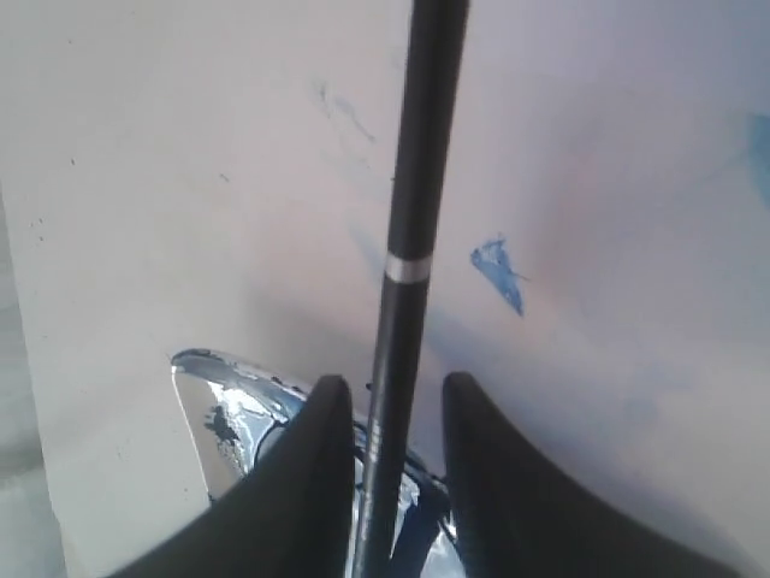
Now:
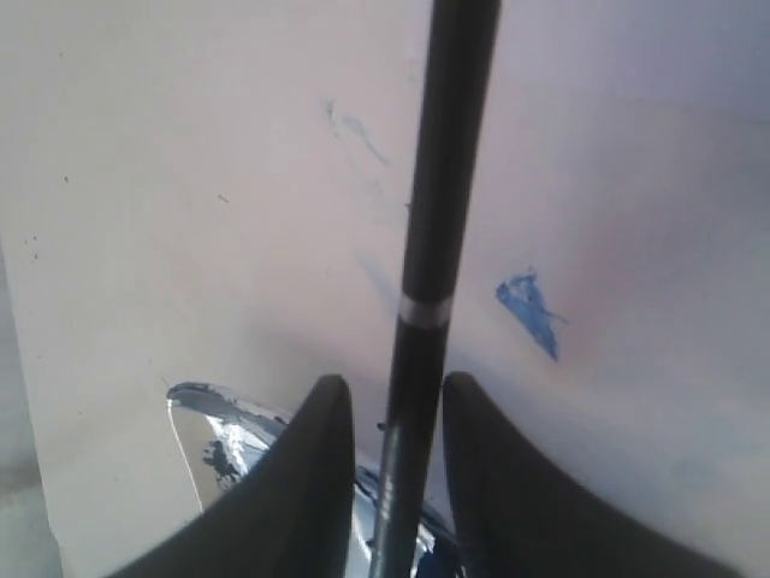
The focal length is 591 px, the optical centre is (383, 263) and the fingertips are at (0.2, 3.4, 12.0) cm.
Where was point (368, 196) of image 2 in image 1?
[357, 172]
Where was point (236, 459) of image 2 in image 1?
[236, 423]
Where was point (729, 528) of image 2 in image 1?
[667, 461]
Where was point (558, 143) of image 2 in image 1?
[523, 122]
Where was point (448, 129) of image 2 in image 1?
[423, 107]
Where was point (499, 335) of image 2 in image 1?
[473, 295]
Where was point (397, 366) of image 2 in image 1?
[383, 326]
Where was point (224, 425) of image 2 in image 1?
[224, 391]
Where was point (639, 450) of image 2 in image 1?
[591, 395]
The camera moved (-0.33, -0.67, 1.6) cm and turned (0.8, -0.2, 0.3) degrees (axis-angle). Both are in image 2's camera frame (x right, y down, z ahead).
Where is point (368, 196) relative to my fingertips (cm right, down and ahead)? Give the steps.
Same point in image 1: (357, 172)
Lens distortion: small, but the point shifts too little to triangulate reliably
Depth by eye ≈ 16.1 cm
Right of the camera = (x − centre x) × depth ÷ focal length = (368 − 383) × 16.1 ÷ 591 = -0.4 cm
Down from the camera = (y − centre y) × depth ÷ focal length = (196 − 263) × 16.1 ÷ 591 = -1.8 cm
From the fingertips = (right, down, depth) − fingertips = (-0.4, -1.8, 16.1) − (0.2, 3.4, 12.0) = (-0.6, -5.2, 4.1) cm
Would the fingertips close on that exact spot? no
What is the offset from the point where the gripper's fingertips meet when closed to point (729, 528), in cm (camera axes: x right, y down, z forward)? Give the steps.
Same point in image 1: (667, 461)
Lens distortion: small
Without the rotation = (667, 461) rotated by (-0.8, 0.2, -0.3) degrees = (672, 469)
Parallax in y = 469 − 528 = -59 px
Pixels from centre = 469 − 263 = 206 px
Depth = (focal length × move down − pixels from centre × move ahead) ÷ parallax = (591 × (-0.67) − 206 × 1.6) ÷ (-59) = (-395.97 − 329.6) ÷ (-59) = -725.57 ÷ (-59) = 12.3 cm
Right of the camera = (x − centre x) × depth ÷ focal length = (729 − 383) × 12.3 ÷ 591 = 7.2 cm
Down from the camera = (y − centre y) × depth ÷ focal length = (528 − 263) × 12.3 ÷ 591 = 5.5 cm
From the fingertips = (right, down, depth) − fingertips = (7.2, 5.5, 12.3) − (0.2, 3.4, 12.0) = (7.0, 2.1, 0.3) cm
Would the fingertips close on that exact spot? no
